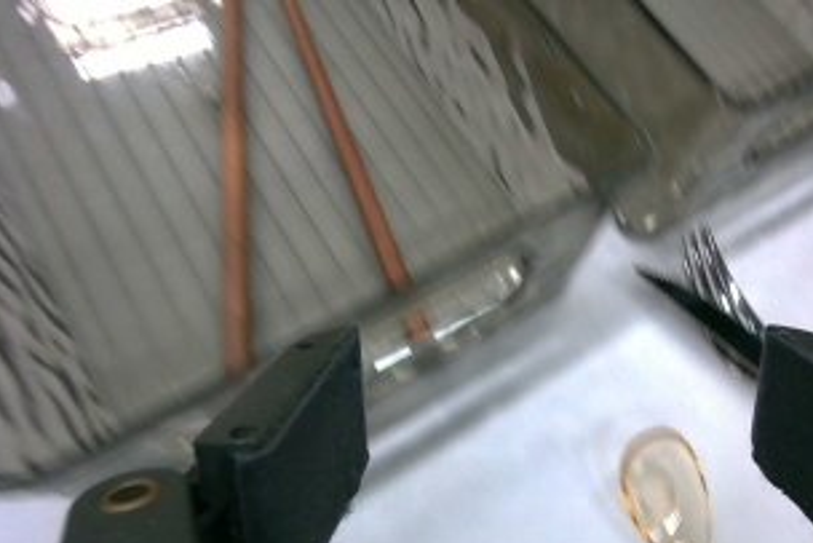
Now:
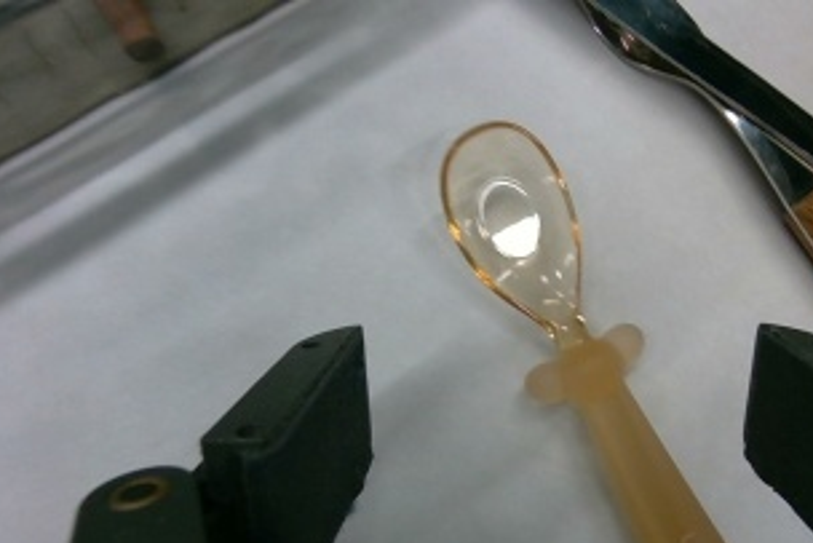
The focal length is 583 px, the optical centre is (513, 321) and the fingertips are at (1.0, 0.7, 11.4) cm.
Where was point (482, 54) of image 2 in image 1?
[641, 365]
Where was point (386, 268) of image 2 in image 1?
[570, 516]
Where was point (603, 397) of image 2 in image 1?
out of view
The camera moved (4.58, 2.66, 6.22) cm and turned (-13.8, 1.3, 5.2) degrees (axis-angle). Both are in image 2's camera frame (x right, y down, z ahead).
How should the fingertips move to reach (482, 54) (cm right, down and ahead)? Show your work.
Same point in image 1: (641, 365)
Lens distortion: small
Without the rotation = (641, 365) rotated by (13.8, -1.3, -5.2) degrees = (626, 213)
Shift in y = 213 - 54 = 159 px
Pixels from centre = 213 - 321 = -108 px
Depth = (focal length * move down - pixels from centre * move ahead) / shift = (583 * 2.66 - (-108) * 6.22) / 159 = (1550.78 - (-671.76)) / 159 = 2222.54 / 159 = 14.0 cm
Right of the camera = (x - centre x) * depth / focal length = (482 - 513) * 14.0 / 583 = -0.7 cm
Down from the camera = (y - centre y) * depth / focal length = (54 - 321) * 14.0 / 583 = -6.4 cm
Offset = (right, down, depth) - fingertips = (-0.7, -6.4, 14.0) - (1.0, 0.7, 11.4) = (-1.7, -7.1, 2.6) cm
Between the fingers? no
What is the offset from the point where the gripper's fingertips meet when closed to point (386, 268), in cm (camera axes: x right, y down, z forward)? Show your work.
Same point in image 1: (570, 516)
Lens distortion: small
Without the rotation = (570, 516) rotated by (13.8, -1.3, -5.2) degrees = (565, 364)
Shift in x = 565 - 386 = 179 px
Pixels from centre = 565 - 513 = 52 px
Depth = (focal length * move right - pixels from centre * move ahead) / shift = (583 * 4.58 - 52 * 6.22) / 179 = (2670.14 - 323.44) / 179 = 2346.7 / 179 = 13.1 cm
Right of the camera = (x - centre x) * depth / focal length = (386 - 513) * 13.1 / 583 = -2.9 cm
Down from the camera = (y - centre y) * depth / focal length = (268 - 321) * 13.1 / 583 = -1.2 cm
Offset = (right, down, depth) - fingertips = (-2.9, -1.2, 13.1) - (1.0, 0.7, 11.4) = (-3.9, -1.9, 1.7) cm
Between the fingers? no
